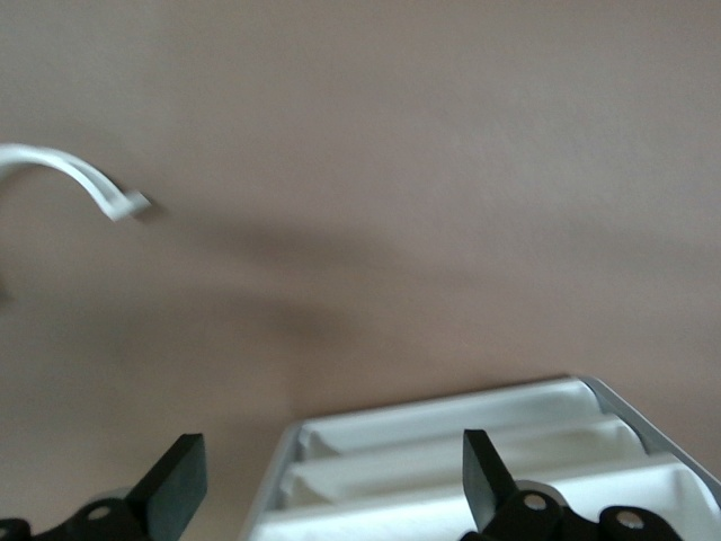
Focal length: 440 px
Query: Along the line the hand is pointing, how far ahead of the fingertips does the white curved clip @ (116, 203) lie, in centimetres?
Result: 20.3 centimetres
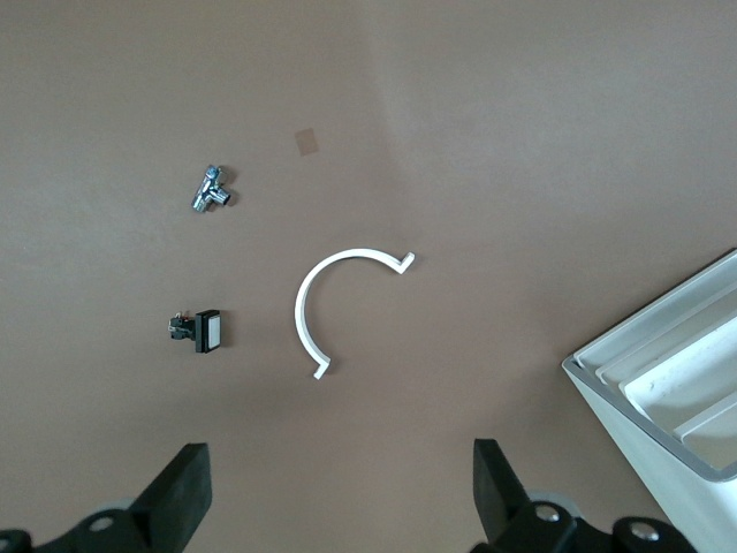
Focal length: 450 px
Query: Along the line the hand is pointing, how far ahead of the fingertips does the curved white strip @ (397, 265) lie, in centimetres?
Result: 39.3 centimetres
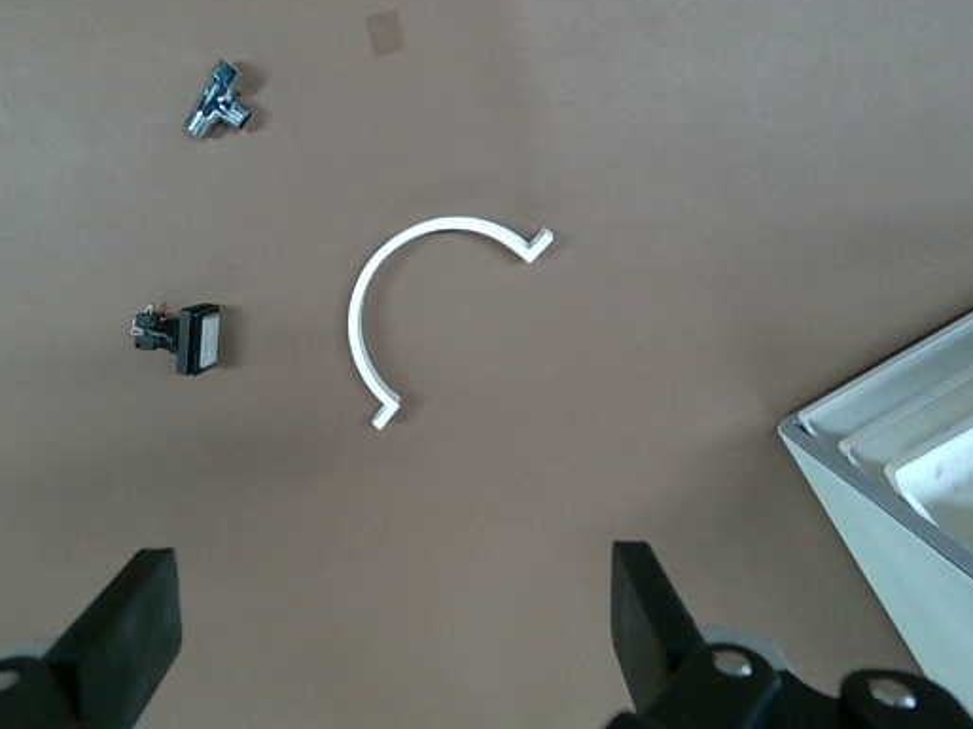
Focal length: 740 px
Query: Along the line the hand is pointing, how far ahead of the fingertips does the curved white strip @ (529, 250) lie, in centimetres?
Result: 38.8 centimetres
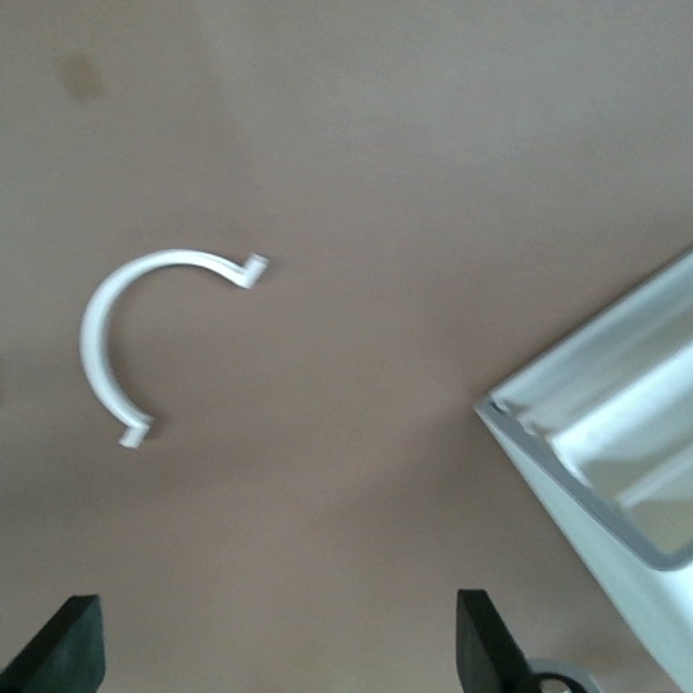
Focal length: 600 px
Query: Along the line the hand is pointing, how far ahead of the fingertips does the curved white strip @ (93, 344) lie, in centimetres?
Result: 34.0 centimetres
